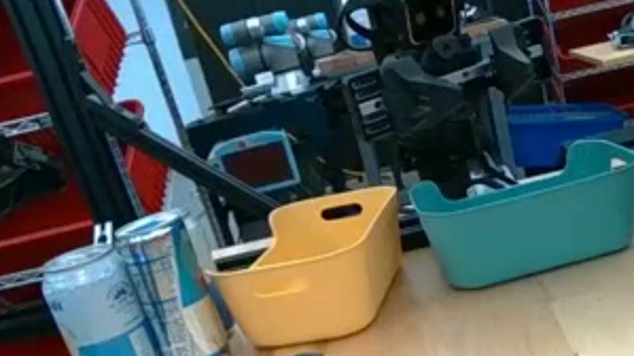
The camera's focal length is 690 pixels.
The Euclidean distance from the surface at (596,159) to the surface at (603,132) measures 225.2 cm.
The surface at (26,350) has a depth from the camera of 203.4 cm.
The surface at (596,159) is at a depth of 64.9 cm.
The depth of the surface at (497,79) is 56.4 cm.
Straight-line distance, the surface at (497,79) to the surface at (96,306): 36.5 cm.
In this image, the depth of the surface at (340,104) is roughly 292.8 cm.
